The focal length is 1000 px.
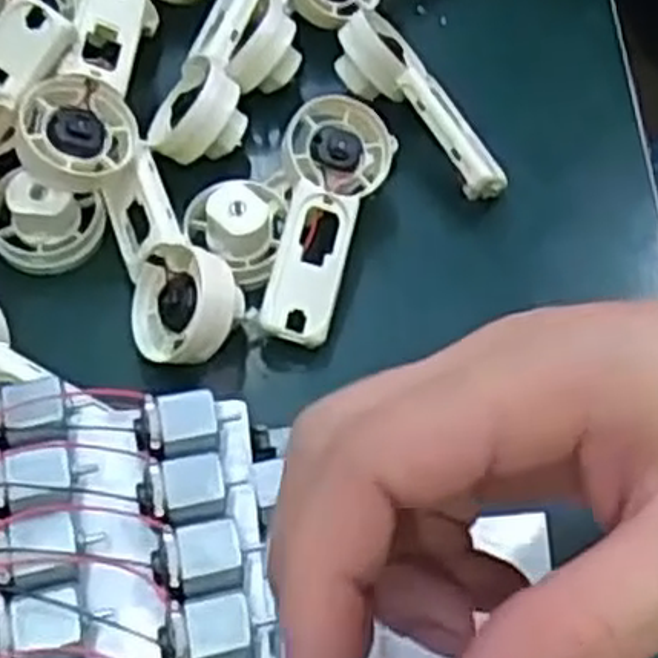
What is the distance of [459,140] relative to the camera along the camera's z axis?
0.377m

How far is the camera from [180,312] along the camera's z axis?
34.1cm

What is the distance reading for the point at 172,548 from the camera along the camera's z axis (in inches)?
10.90

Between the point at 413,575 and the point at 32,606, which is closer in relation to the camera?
the point at 413,575

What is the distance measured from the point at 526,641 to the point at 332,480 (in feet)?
0.144

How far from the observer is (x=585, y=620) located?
17.7 centimetres

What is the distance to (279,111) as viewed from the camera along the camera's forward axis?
16.55 inches

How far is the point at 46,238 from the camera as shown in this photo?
371 mm

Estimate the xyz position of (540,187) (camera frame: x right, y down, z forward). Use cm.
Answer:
(8.5, -5.7, 39.1)

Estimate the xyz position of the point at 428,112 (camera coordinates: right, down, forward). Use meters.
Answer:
(0.039, -0.084, 0.380)

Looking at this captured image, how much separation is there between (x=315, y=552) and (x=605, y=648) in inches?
2.10

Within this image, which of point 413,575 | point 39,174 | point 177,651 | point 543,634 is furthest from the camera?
point 39,174

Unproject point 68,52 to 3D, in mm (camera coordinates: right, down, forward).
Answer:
(-93, -99, 361)

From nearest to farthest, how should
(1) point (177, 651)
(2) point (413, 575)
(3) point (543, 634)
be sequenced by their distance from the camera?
(3) point (543, 634)
(2) point (413, 575)
(1) point (177, 651)

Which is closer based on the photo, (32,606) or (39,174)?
(32,606)

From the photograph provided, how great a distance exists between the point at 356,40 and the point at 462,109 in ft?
0.164

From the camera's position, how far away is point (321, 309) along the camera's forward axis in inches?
13.88

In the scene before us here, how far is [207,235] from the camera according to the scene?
0.368 m

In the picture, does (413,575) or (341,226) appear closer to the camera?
(413,575)

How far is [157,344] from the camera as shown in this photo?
351 mm

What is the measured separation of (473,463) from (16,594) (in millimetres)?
143

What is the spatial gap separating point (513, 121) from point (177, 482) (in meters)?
0.203

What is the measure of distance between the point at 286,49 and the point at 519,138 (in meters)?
0.101
